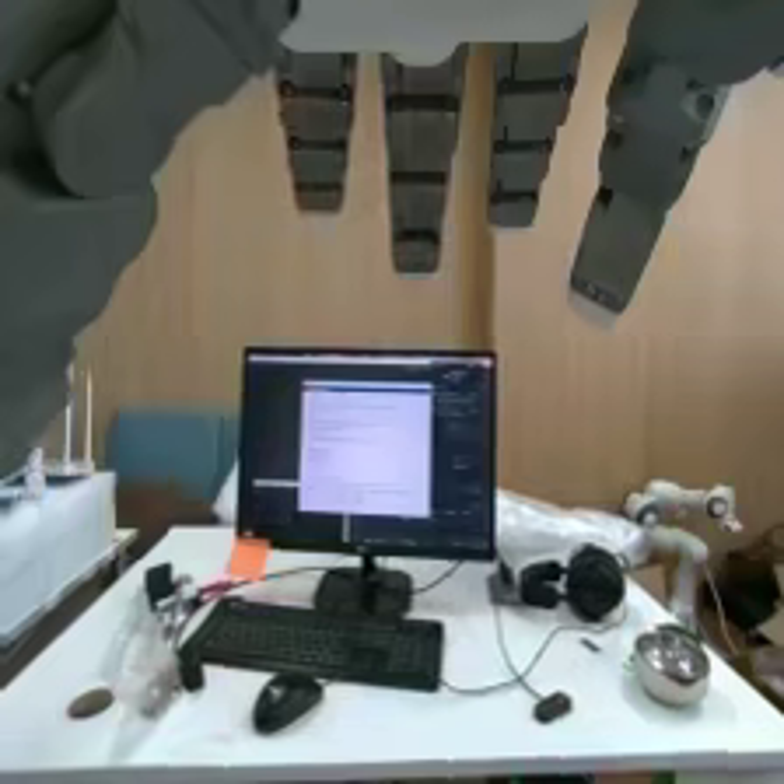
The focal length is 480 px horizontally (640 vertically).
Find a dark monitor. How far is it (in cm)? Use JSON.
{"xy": [362, 453], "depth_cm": 101.6}
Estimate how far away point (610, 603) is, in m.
0.964
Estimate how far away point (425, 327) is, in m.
2.782
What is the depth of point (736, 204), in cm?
279.0
